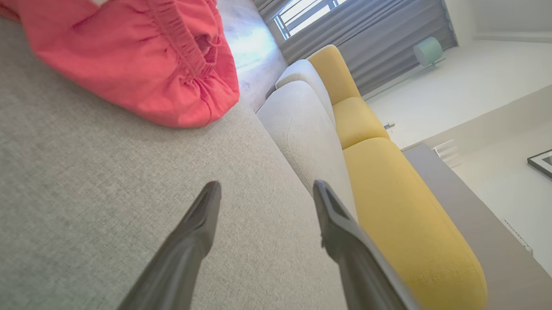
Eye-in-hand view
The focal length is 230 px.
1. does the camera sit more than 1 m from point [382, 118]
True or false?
true
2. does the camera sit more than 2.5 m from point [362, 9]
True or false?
true
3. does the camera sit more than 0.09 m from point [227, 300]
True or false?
true
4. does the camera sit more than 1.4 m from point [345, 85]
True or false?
true
